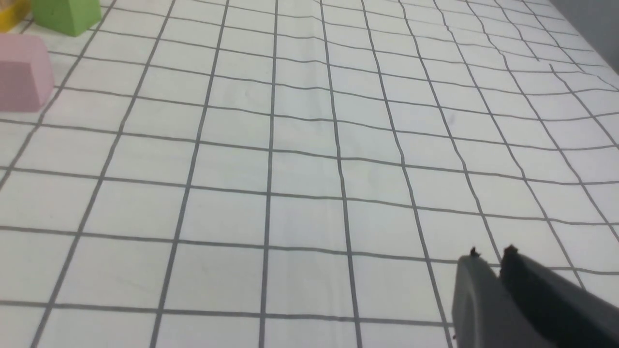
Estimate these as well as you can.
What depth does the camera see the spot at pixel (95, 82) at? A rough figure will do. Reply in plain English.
Approximately 31 cm.
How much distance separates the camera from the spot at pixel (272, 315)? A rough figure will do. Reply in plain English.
I'd say 22 cm.
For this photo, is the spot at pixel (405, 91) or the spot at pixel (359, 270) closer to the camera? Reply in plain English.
The spot at pixel (359, 270) is nearer the lens.
